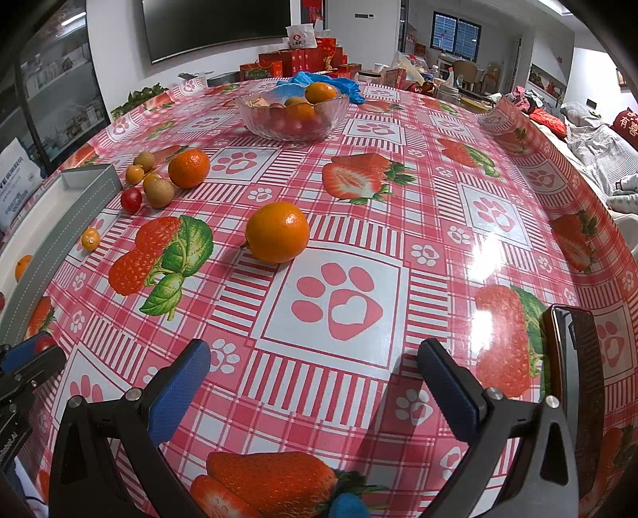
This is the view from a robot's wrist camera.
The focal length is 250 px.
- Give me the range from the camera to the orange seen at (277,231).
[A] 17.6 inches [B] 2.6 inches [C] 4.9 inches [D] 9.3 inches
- [C] 4.9 inches
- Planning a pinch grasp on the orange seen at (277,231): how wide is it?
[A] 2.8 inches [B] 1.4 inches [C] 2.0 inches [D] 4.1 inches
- [B] 1.4 inches
